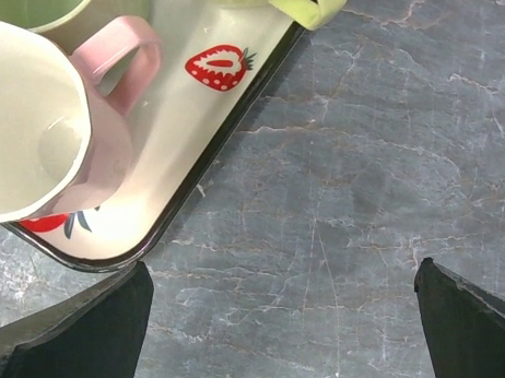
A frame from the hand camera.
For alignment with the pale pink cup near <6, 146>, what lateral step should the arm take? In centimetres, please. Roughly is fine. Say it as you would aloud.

Fifteen centimetres to the left.

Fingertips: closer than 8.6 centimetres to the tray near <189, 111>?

No.

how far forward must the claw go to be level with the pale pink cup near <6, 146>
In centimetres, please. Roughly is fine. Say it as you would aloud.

Eleven centimetres.

